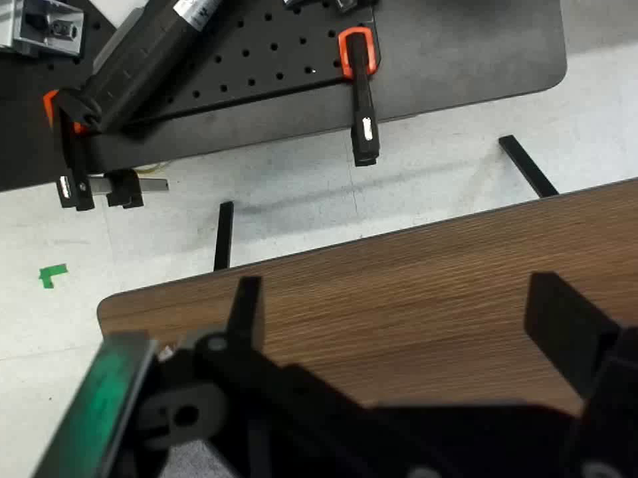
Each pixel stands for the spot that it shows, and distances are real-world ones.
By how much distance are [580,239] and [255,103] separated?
0.310 m

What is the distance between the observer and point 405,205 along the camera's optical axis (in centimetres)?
108.4

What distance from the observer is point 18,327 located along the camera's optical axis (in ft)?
3.860

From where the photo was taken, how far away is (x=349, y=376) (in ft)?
1.537

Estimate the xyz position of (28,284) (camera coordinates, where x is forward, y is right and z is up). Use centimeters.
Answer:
(116.8, -69.8, -10.9)

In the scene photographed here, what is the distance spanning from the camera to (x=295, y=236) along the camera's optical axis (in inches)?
43.59

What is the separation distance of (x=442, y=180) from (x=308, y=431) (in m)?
1.043

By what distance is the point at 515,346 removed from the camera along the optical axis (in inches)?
17.77

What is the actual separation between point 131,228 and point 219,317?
76.0cm

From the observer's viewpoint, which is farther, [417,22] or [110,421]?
[417,22]

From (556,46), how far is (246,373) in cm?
41.5

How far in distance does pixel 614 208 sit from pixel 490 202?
662 mm

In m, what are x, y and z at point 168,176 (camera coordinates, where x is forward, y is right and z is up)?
(1.123, -0.347, 0.145)

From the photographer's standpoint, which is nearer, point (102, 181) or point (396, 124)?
point (102, 181)

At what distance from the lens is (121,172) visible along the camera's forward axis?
47.4cm

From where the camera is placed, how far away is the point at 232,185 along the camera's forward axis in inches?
43.81

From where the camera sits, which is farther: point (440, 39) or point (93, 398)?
point (440, 39)

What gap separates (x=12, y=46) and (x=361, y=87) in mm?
304

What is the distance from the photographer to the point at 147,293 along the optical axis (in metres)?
0.474

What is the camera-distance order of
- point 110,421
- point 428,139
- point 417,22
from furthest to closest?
point 428,139
point 417,22
point 110,421

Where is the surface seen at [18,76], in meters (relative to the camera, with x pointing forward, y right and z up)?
(0.448, -0.277, 0.150)

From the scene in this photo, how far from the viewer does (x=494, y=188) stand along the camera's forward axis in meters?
1.067

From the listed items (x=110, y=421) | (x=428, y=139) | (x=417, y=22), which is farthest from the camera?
(x=428, y=139)
